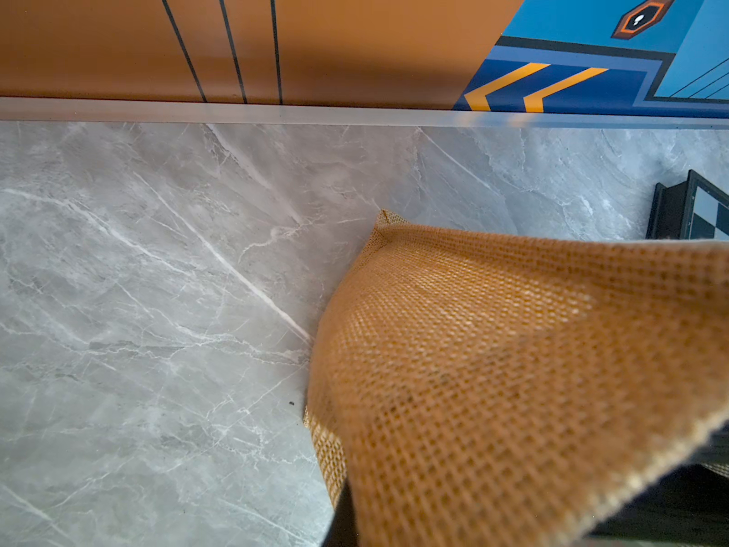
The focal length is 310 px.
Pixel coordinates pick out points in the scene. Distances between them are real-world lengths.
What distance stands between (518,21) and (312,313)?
0.30 metres

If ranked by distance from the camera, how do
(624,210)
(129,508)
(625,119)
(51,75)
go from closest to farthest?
(129,508) → (51,75) → (624,210) → (625,119)

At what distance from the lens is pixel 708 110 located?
0.42 meters

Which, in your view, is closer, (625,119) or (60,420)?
(60,420)

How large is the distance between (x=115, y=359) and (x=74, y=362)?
0.087ft

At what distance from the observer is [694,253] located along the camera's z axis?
0.06 m

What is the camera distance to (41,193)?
254 millimetres

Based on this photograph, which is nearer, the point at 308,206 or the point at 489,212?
the point at 308,206

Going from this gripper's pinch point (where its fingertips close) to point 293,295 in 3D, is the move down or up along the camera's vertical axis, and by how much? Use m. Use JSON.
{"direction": "up", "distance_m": 0.031}

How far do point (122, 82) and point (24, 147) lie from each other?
0.288 ft

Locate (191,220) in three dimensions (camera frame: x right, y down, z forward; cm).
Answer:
(-14.8, -4.2, 27.1)

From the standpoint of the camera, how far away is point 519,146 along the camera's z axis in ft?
1.15

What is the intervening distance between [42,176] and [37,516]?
9.16 inches

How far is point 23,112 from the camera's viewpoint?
0.855ft

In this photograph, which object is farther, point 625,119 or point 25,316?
point 625,119

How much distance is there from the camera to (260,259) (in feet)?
0.91

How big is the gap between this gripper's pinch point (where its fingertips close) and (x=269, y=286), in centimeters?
20.3

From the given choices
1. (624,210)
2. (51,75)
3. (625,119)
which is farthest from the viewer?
(625,119)

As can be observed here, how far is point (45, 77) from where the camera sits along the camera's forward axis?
0.867 feet

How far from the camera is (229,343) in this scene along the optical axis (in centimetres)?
26.2

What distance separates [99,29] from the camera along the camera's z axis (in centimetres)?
23.1

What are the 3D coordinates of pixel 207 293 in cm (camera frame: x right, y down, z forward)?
(-13.0, 1.6, 26.5)

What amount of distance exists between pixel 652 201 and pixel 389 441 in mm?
499

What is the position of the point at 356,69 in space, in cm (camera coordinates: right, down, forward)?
(-0.7, -18.2, 29.0)

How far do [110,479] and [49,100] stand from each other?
28.6 centimetres

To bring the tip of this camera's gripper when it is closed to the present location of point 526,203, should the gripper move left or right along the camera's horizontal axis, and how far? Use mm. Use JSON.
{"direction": "right", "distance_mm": 182}

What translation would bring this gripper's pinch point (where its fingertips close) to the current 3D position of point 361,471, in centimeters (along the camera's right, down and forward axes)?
(-0.6, -0.7, -2.6)
